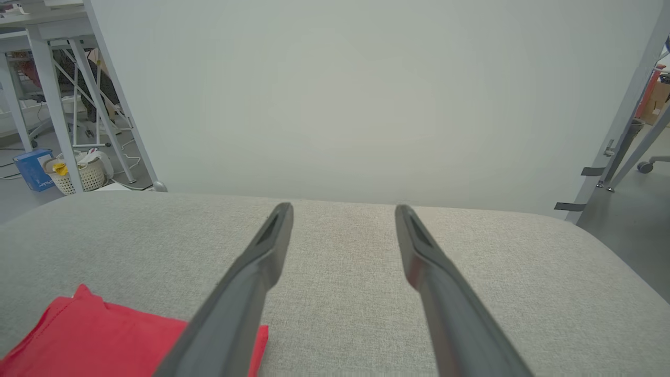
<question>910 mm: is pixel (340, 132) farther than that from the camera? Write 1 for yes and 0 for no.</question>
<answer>0</answer>
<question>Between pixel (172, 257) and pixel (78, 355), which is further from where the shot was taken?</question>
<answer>Between pixel (78, 355) and pixel (172, 257), the greater distance from the camera belongs to pixel (172, 257).</answer>
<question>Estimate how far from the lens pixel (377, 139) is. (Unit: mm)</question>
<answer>Relative to the camera, pixel (377, 139) sits at a depth of 555 mm.</answer>
